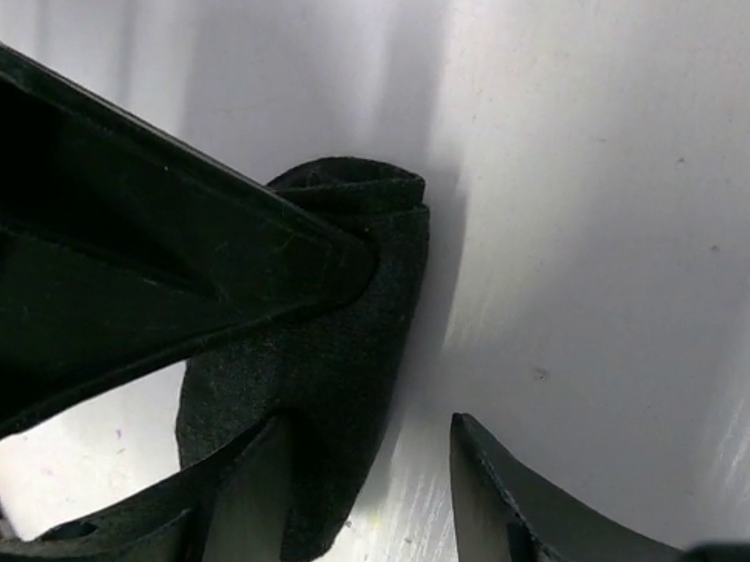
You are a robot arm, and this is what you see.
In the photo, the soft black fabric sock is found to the left of the gripper.
